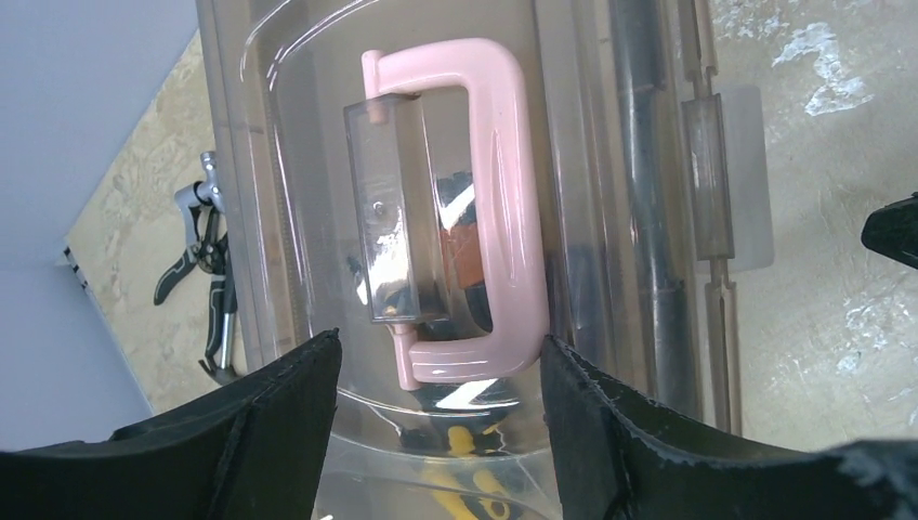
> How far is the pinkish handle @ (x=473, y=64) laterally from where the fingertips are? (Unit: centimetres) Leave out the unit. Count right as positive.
1.0
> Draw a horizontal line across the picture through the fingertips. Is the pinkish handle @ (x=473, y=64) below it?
no
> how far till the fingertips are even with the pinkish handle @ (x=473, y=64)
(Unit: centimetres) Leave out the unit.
6.1
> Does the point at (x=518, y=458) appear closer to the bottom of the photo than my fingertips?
yes
